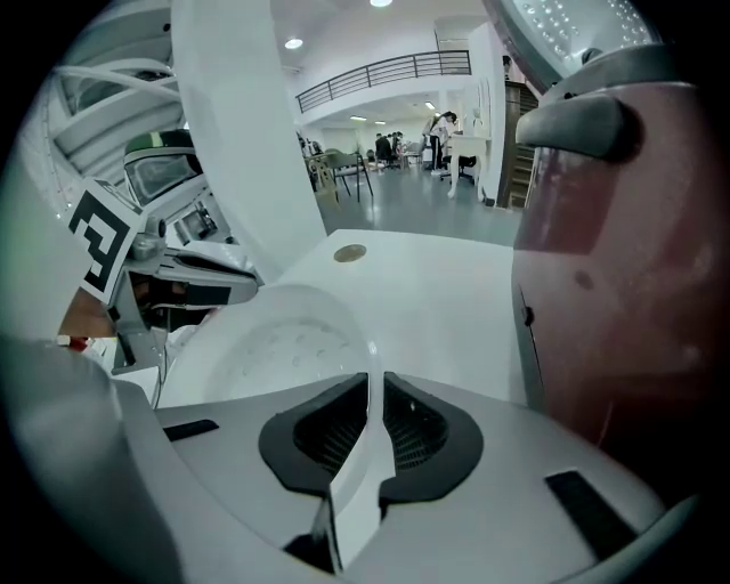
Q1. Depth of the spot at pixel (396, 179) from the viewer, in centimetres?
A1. The depth is 316.4 cm.

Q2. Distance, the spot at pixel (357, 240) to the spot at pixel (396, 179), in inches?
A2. 142.3 in

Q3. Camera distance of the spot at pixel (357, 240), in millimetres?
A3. Somewhere near 328 mm.

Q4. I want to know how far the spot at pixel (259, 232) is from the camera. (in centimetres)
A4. It's about 44.5 cm away.

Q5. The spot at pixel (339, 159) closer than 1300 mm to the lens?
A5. no

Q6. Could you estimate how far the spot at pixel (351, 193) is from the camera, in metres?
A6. Maybe 2.803 m.

